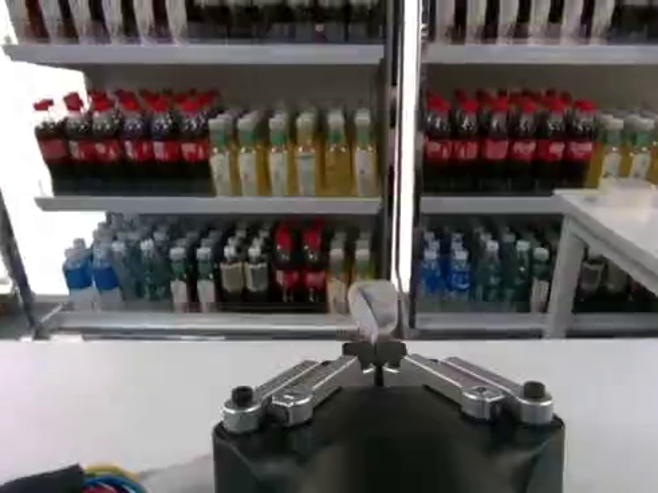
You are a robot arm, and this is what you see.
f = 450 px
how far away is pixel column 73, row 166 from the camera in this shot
119.8 cm.
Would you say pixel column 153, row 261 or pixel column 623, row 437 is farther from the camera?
Pixel column 153, row 261.
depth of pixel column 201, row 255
123.1 cm.
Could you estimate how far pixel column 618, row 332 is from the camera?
114.4 cm.
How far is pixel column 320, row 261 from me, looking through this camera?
120.2 cm.
